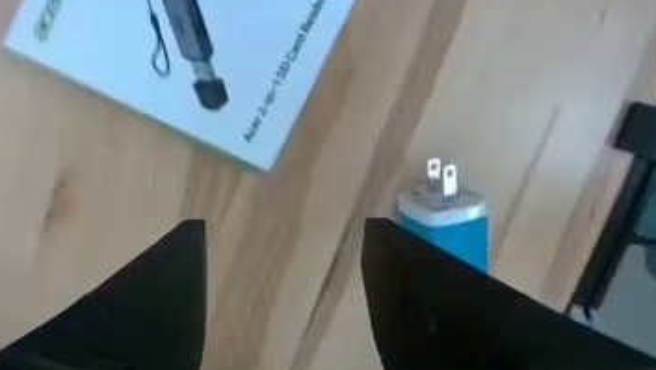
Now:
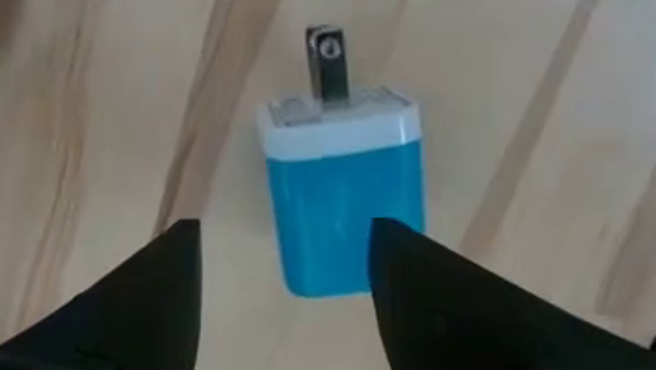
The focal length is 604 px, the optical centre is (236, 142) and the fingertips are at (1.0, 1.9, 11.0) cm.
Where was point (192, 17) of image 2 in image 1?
[366, 149]
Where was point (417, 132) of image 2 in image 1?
[484, 213]
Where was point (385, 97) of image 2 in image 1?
[465, 195]
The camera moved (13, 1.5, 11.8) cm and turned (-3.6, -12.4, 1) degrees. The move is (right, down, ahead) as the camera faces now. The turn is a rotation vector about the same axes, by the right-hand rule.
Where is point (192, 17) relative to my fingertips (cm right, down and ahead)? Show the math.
In image 1: (366, 149)
Lens distortion: small
Without the rotation = (366, 149) rotated by (3.6, 12.4, -1) degrees = (512, 106)
Parallax in x = 512 - 192 = 320 px
Pixels from centre = 512 - 236 = 276 px
Depth = (focal length * move right - pixels from centre * move ahead) / parallax = (604 * 13 - 276 * 11.8) / 320 = (7852 - 3256.8) / 320 = 4595.2 / 320 = 14.4 cm
Right of the camera = (x - centre x) * depth / focal length = (192 - 236) * 14.4 / 604 = -1.0 cm
Down from the camera = (y - centre y) * depth / focal length = (17 - 142) * 14.4 / 604 = -3.0 cm
Offset = (right, down, depth) - fingertips = (-1.0, -3.0, 14.4) - (1.0, 1.9, 11.0) = (-2.0, -4.9, 3.4) cm
Is that point where the fingertips would close? no
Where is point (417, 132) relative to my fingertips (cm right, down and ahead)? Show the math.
In image 1: (484, 213)
Lens distortion: small
Without the rotation = (484, 213) rotated by (3.6, 12.4, -1) degrees = (654, 175)
Parallax in x = 654 - 417 = 237 px
Pixels from centre = 654 - 236 = 418 px
Depth = (focal length * move right - pixels from centre * move ahead) / parallax = (604 * 13 - 418 * 11.8) / 237 = (7852 - 4932.4) / 237 = 2919.6 / 237 = 12.3 cm
Right of the camera = (x - centre x) * depth / focal length = (417 - 236) * 12.3 / 604 = 3.7 cm
Down from the camera = (y - centre y) * depth / focal length = (132 - 142) * 12.3 / 604 = -0.2 cm
Offset = (right, down, depth) - fingertips = (3.7, -0.2, 12.3) - (1.0, 1.9, 11.0) = (2.7, -2.1, 1.3) cm
Is that point where the fingertips would close? no
